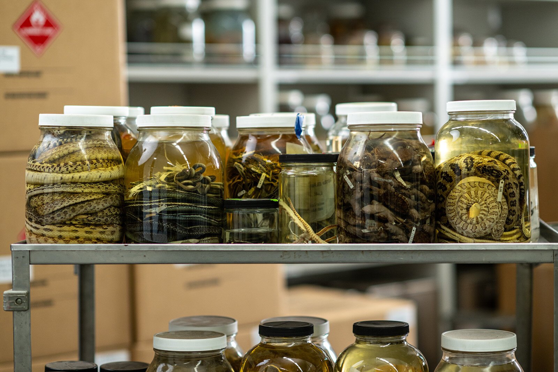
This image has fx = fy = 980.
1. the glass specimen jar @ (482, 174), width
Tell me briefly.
Close to 0.15 m.
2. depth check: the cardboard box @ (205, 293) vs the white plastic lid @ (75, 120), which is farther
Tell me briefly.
The cardboard box is the more distant one.
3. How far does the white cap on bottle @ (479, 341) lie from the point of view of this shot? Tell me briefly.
1.57 m from the camera.
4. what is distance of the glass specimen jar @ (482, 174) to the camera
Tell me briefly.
Its depth is about 1.54 m.
